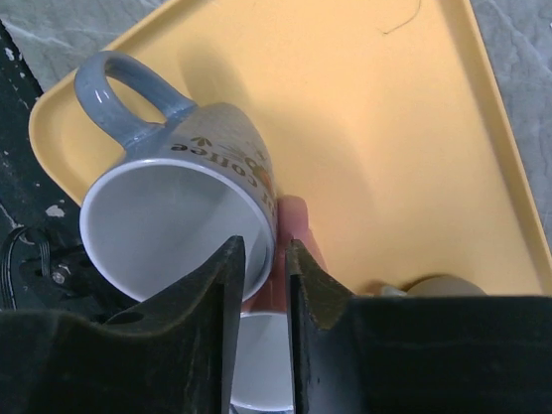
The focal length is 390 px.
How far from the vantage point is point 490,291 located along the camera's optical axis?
0.259 m

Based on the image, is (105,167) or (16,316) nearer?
(16,316)

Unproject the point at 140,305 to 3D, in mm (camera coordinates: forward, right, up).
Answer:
(85, -29, -21)

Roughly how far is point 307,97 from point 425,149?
7.0cm

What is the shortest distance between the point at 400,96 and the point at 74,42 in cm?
16.3

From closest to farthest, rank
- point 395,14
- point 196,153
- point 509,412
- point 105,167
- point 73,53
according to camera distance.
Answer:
point 509,412
point 196,153
point 395,14
point 73,53
point 105,167

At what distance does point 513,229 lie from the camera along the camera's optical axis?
0.231 m

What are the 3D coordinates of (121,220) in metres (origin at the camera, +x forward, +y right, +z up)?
(0.152, -0.060, -0.005)

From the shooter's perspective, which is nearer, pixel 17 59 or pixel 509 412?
pixel 509 412

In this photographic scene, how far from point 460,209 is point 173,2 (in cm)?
18.6

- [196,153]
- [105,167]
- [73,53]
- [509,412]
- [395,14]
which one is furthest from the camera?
[105,167]

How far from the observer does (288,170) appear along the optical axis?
0.218 m

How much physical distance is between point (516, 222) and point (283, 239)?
0.515 ft

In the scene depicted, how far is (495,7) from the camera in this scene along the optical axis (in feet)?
0.558

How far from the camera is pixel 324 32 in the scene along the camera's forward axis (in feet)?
0.582

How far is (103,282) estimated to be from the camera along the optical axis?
27.0 centimetres

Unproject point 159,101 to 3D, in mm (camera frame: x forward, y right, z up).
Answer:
(167, -50, 45)

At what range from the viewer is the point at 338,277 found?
10.22 inches

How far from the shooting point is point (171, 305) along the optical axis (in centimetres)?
8.3

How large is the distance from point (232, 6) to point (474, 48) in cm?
11.0

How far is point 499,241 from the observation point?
0.237 metres

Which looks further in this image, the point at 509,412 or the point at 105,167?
the point at 105,167

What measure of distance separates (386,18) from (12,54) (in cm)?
18.4
